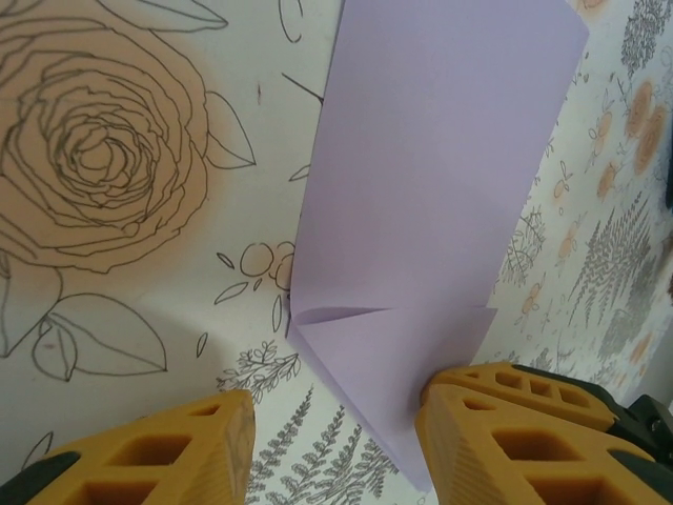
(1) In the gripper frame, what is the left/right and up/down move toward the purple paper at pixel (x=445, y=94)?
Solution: Right 3 cm, up 6 cm.
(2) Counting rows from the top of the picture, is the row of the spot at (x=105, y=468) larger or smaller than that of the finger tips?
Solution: Larger.
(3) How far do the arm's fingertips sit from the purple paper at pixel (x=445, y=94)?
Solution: 9 cm.
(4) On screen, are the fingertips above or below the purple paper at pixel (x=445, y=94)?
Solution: Below.
